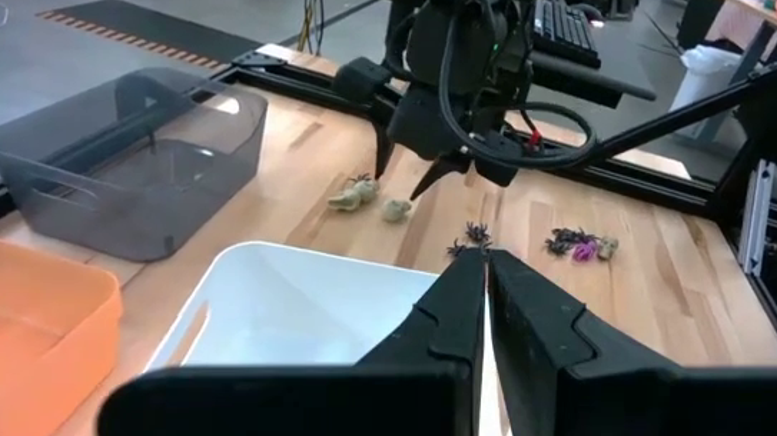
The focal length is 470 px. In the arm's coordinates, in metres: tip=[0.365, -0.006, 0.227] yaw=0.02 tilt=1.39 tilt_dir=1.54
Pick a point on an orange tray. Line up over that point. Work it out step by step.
Orange tray: pixel (50, 296)
Spot straight below the gripper: below the picture
Offset right in the picture ≈ -0.226 m
Offset up in the picture ≈ 0.136 m
Picture right, in the arm's axes = (cos(yaw), sin(yaw)) = (cos(0.02), sin(0.02)) = (1.000, 0.020)
Picture up, in the arm's axes = (-sin(yaw), cos(yaw)) = (-0.020, 1.000)
Move = offset right × picture right + offset up × picture up = -0.226 × (1.000, 0.020) + 0.136 × (-0.020, 1.000) = (-0.229, 0.131) m
New position = tip + move = (0.365, -0.006) + (-0.229, 0.131) = (0.136, 0.125) m
Length of the move = √((-0.229)² + 0.131²) = 0.264 m
Lined up before the move (within 0.02 m)? 0.264 ≥ 0.02, so no
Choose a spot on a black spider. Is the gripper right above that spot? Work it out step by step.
Black spider: pixel (477, 229)
Spot straight below the gripper: below the picture
Offset right in the picture ≈ 0.079 m
Offset up in the picture ≈ 0.333 m
Picture right, in the arm's axes = (cos(yaw), sin(yaw)) = (cos(0.02), sin(0.02)) = (1.000, 0.020)
Picture up, in the arm's axes = (-sin(yaw), cos(yaw)) = (-0.020, 1.000)
Move = offset right × picture right + offset up × picture up = 0.079 × (1.000, 0.020) + 0.333 × (-0.020, 1.000) = (0.072, 0.335) m
New position = tip + move = (0.365, -0.006) + (0.072, 0.335) = (0.437, 0.329) m
Length of the move = √(0.072² + 0.335²) = 0.343 m
Lined up (within 0.02 m)? 0.343 ≥ 0.02, so no
